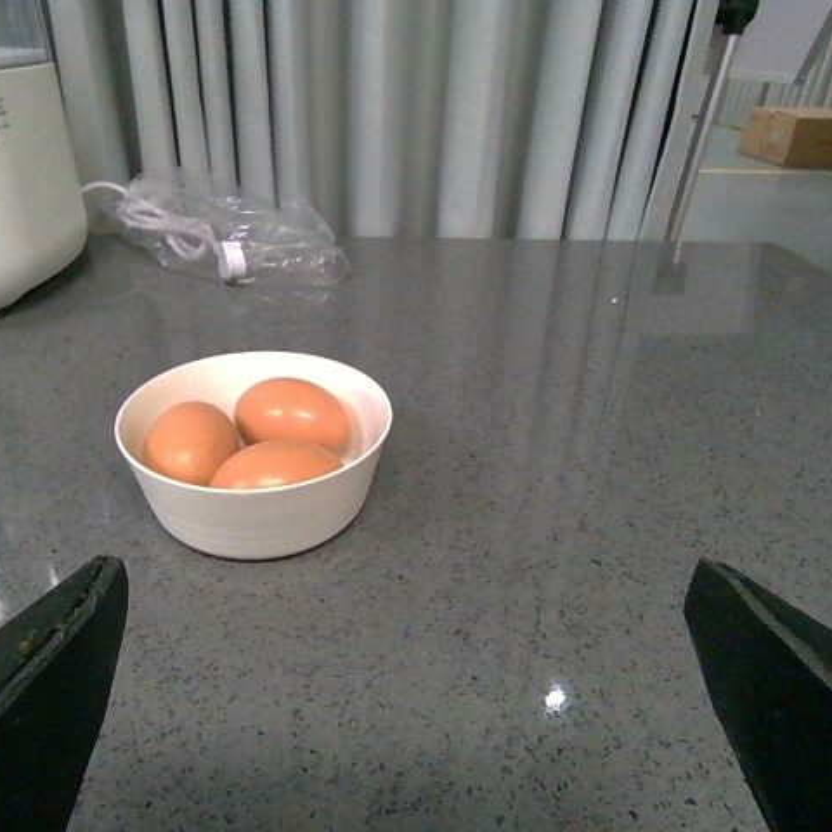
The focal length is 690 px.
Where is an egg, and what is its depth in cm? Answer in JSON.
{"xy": [271, 463], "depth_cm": 27.2}
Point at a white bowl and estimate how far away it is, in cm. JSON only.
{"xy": [262, 524], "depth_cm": 26.3}
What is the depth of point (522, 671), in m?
0.239
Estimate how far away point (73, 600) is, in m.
0.085
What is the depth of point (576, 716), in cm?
22.4
